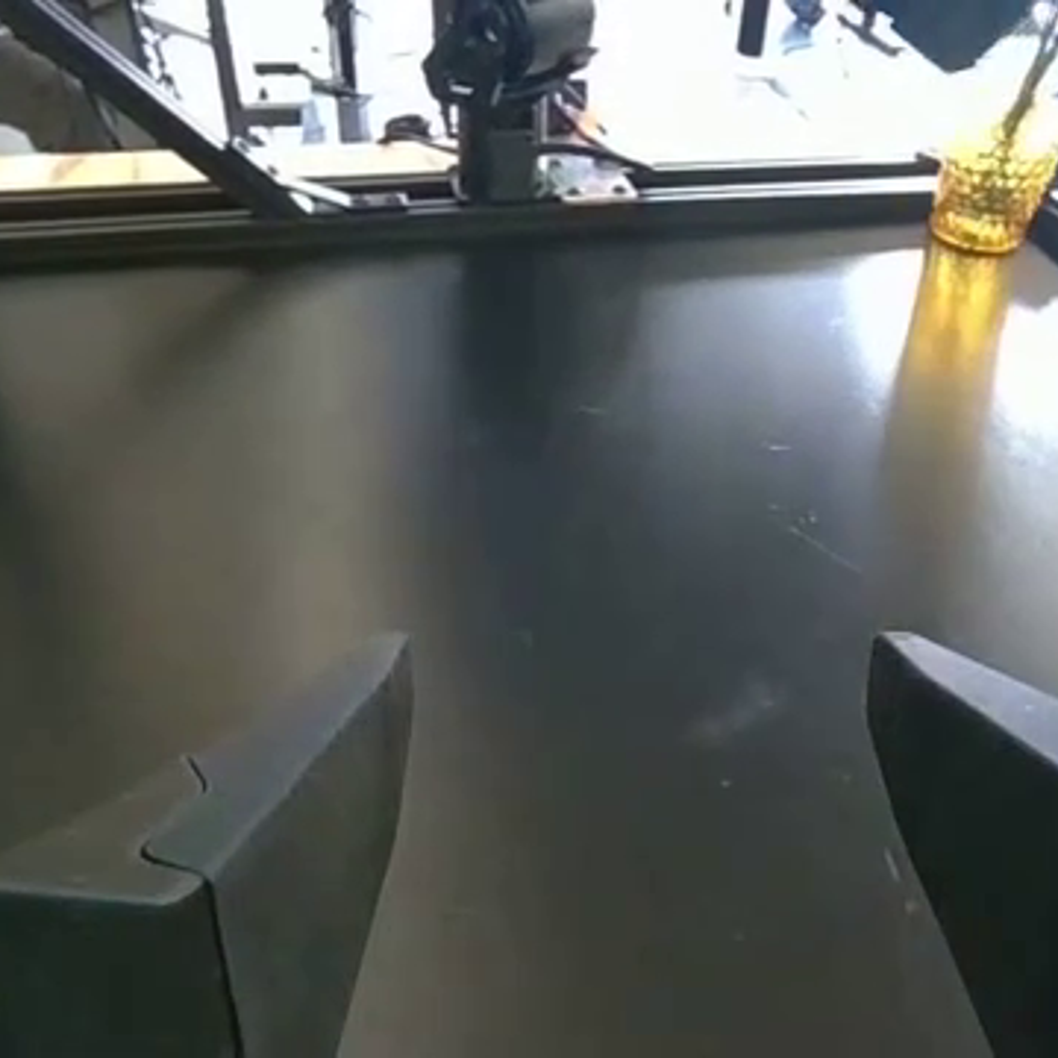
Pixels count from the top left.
If this photo were rotated a quarter turn anticlockwise, which part would the yellow vase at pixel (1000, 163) end up in, top or bottom? Answer: top
Cutting the print down the middle and keeping only the right piece, would you still have most of the yellow vase? Answer: yes
